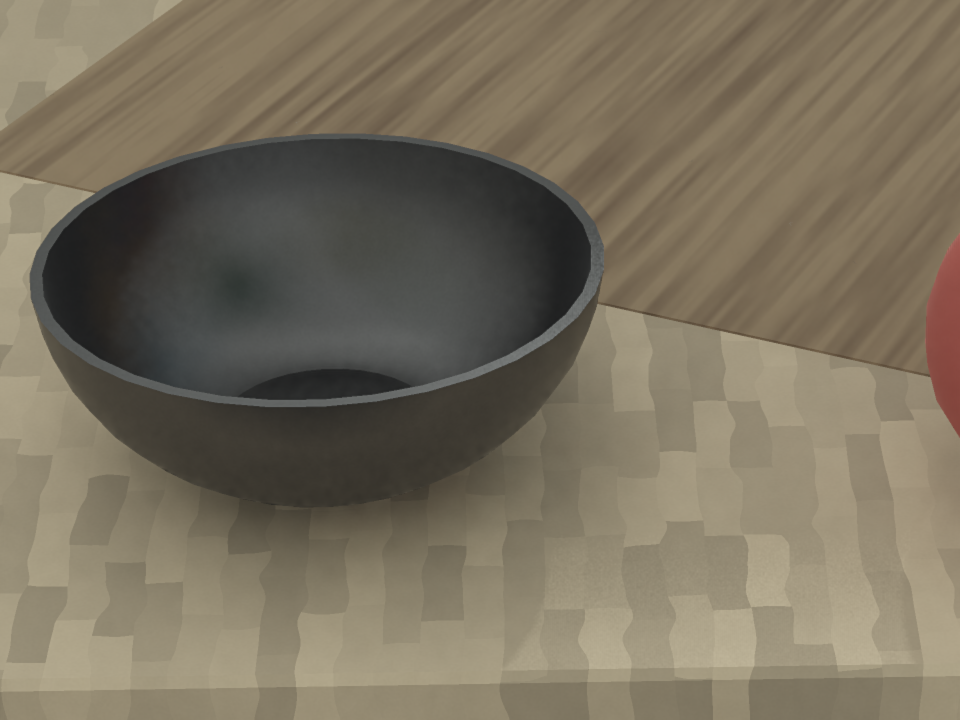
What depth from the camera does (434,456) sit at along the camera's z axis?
0.751 meters

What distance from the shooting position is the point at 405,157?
84.2 centimetres

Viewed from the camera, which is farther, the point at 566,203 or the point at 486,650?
the point at 566,203

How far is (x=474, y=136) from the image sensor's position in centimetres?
95.1

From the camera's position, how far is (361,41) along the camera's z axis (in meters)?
1.009

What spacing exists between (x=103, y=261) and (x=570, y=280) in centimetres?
11.5

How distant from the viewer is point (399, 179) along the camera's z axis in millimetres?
844

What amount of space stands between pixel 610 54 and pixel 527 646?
30.7 cm

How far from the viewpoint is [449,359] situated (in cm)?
82.9

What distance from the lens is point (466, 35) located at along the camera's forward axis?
39.81 inches

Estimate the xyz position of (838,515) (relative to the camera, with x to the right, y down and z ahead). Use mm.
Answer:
(83, 36, 776)

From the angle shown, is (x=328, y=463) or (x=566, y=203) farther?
(x=566, y=203)

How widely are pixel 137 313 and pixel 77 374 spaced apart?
0.070m

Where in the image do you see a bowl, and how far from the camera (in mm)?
(319,311), 844 mm

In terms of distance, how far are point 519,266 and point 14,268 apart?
0.488 ft

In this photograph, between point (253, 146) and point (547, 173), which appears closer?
point (253, 146)

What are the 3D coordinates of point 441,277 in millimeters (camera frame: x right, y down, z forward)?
(-10, -21, 840)

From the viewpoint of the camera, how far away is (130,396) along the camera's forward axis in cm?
74.3
